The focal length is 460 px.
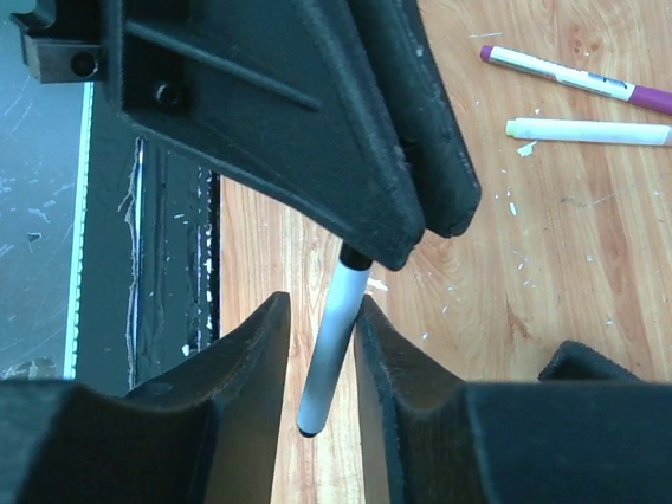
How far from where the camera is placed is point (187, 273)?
0.353m

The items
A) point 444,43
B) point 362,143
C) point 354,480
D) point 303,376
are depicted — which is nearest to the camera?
point 362,143

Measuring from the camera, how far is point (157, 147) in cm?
38.5

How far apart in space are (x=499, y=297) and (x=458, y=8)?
0.216 meters

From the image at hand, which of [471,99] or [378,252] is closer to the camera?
[378,252]

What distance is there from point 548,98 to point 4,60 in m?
0.507

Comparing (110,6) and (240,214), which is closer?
(110,6)

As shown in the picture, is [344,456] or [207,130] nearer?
[207,130]

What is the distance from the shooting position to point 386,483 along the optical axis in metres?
0.062

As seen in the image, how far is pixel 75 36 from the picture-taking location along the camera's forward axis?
0.108 meters

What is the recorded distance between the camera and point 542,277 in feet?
0.931

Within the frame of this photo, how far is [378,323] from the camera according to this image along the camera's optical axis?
114mm

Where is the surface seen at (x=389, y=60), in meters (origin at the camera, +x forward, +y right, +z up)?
(0.097, 0.011, 0.041)

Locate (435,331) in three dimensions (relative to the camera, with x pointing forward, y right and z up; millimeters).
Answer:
(294, 64, -51)

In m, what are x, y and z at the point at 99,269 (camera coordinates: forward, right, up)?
(0.372, -0.191, -0.014)

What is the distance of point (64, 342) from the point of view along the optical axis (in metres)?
0.368

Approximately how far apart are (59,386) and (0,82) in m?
0.551

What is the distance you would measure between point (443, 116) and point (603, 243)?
9.13 inches

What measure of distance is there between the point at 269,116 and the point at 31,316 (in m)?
0.378

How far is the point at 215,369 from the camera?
0.280 feet

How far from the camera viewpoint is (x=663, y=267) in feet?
0.875

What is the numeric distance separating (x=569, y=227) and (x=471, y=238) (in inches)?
2.36

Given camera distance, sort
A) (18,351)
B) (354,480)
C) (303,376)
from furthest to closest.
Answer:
(18,351)
(303,376)
(354,480)
